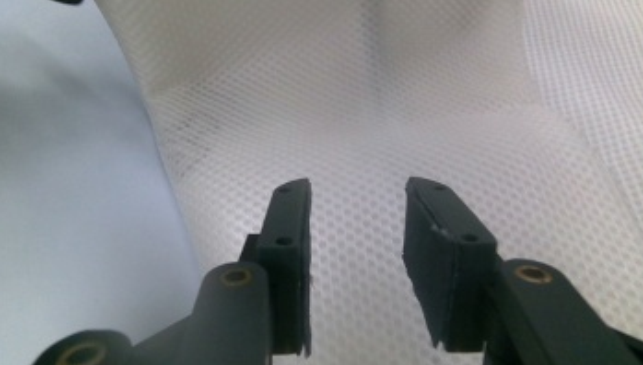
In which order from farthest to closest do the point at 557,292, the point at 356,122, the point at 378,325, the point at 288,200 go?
1. the point at 356,122
2. the point at 378,325
3. the point at 288,200
4. the point at 557,292

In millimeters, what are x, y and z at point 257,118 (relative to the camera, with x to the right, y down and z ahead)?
(-32, -32, 202)

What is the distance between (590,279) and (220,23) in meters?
0.194

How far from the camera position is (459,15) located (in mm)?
207

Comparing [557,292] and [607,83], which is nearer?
[557,292]

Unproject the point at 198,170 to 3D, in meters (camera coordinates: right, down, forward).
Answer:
(-0.058, -0.006, 0.188)

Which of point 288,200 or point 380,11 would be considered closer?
point 288,200

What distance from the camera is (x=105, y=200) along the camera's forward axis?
187mm

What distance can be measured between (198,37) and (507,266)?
181 mm

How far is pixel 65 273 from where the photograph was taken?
168 mm

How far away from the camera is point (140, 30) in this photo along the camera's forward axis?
191 mm

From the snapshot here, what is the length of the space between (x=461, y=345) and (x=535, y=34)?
21.6 cm

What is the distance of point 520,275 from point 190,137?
0.552 feet

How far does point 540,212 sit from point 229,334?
14.4cm

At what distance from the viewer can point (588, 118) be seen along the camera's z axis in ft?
0.646

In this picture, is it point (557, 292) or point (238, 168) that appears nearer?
point (557, 292)

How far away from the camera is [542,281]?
66mm

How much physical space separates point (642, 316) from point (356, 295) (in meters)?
0.091

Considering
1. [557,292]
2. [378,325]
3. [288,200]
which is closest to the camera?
[557,292]

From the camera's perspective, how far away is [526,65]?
0.215 m

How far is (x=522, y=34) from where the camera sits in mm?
223

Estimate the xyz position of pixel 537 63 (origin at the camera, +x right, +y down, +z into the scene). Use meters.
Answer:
(0.118, -0.065, 0.219)

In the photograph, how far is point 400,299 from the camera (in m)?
0.148
